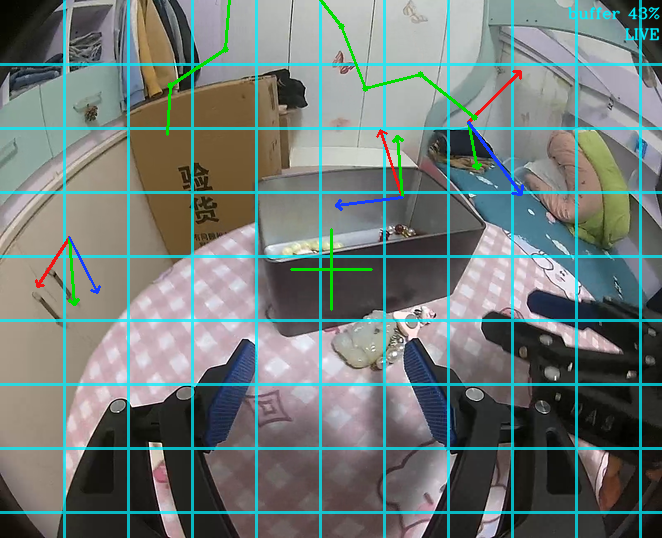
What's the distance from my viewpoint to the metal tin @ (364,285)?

5.7 inches.

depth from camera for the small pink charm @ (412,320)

6.7 inches.

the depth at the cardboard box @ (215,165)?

25.7 inches.

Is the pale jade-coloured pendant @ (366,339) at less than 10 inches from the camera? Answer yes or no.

Yes.

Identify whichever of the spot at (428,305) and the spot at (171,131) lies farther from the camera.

The spot at (171,131).

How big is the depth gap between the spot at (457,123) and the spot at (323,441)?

42.6 inches.

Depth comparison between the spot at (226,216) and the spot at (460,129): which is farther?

The spot at (460,129).

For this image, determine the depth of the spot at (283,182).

7.2 inches.

